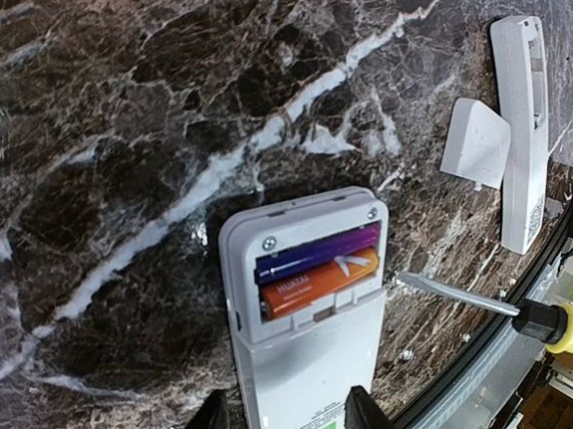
### Range to the spot at x=148, y=145? [cm] Leave out the unit.
7.5

### Distance of the spot at x=259, y=87 relative to the spot at x=148, y=145? [cm] Leave out the unit.
3.2

### Give the 3D distance separating the spot at x=507, y=133 and the spot at x=23, y=211. [cm] Leave out the unit.
20.3

### How far does the spot at x=235, y=309 lie from the point of view of this shot? [cm] Leave out the unit.
9.4

### Can you measure the spot at x=235, y=309 to the spot at x=293, y=162? [cm] Leave out the unit.
4.5

